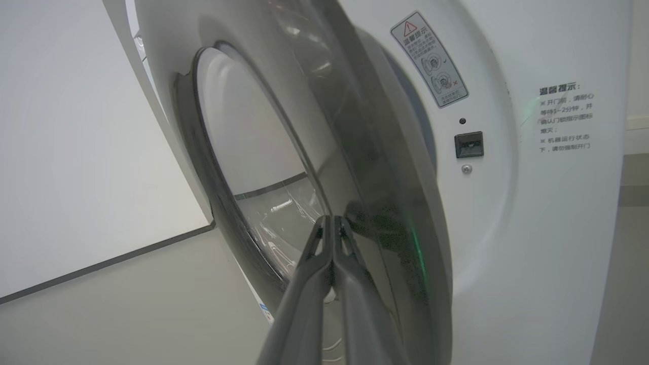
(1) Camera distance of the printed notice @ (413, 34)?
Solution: 18.5 cm.
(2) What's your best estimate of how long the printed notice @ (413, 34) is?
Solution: 7.3 cm.
